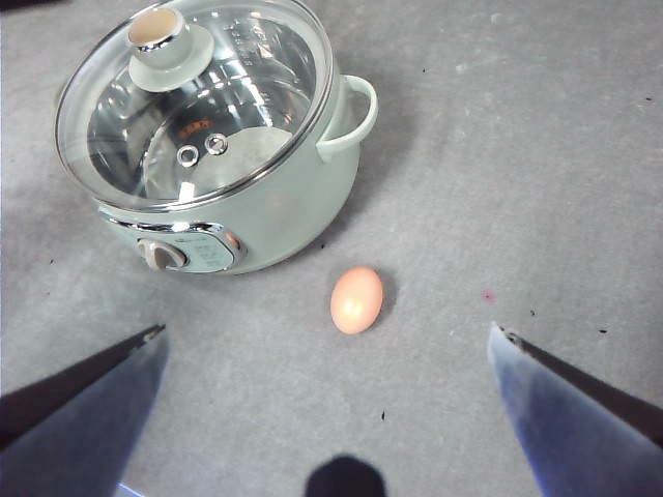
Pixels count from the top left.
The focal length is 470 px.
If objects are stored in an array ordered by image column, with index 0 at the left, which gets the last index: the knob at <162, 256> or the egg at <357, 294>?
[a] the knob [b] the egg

b

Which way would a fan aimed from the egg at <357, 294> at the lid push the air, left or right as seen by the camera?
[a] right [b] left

b

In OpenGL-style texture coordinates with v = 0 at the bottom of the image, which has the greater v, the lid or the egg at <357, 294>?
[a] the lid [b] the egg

a

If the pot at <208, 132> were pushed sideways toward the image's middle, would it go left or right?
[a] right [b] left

a

